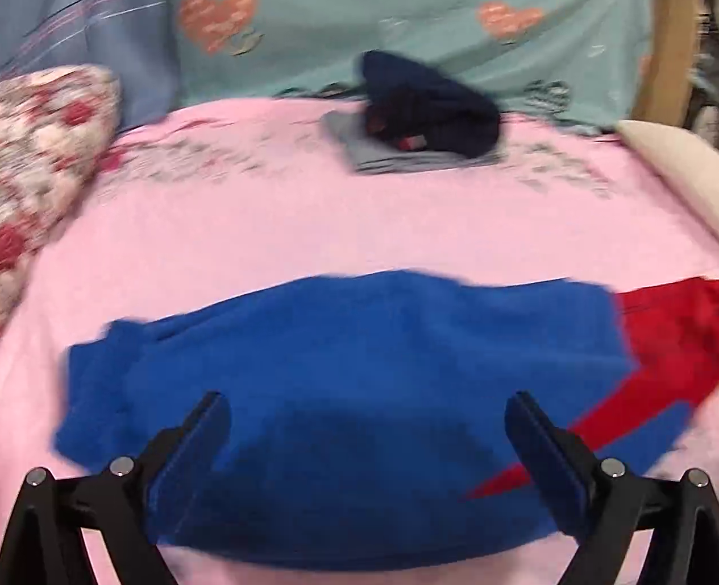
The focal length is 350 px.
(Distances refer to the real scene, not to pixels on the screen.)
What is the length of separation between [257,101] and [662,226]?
778 mm

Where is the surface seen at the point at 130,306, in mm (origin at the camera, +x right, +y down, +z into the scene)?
(-199, 12, 256)

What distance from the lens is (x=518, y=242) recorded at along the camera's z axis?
1.131 feet

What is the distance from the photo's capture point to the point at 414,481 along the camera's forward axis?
0.512 feet

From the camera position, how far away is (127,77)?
45.1 centimetres

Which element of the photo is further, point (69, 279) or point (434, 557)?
point (69, 279)

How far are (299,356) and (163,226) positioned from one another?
0.810 feet

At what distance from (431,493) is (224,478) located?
103 mm

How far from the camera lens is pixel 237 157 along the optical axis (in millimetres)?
455

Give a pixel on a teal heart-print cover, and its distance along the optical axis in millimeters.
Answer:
[395,3], 494 millimeters

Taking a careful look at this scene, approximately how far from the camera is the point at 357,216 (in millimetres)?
361

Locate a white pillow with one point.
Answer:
(690, 173)

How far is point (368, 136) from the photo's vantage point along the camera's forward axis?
0.466 meters

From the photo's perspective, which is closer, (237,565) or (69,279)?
(237,565)

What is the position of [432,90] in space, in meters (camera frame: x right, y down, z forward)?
(0.091, -0.255, 0.381)

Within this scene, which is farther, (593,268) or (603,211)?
(603,211)

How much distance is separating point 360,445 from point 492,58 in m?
0.783

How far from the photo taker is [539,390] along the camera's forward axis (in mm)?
197

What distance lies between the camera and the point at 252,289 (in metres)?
0.280

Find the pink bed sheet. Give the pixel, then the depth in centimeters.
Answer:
[264,236], 33.0 centimeters
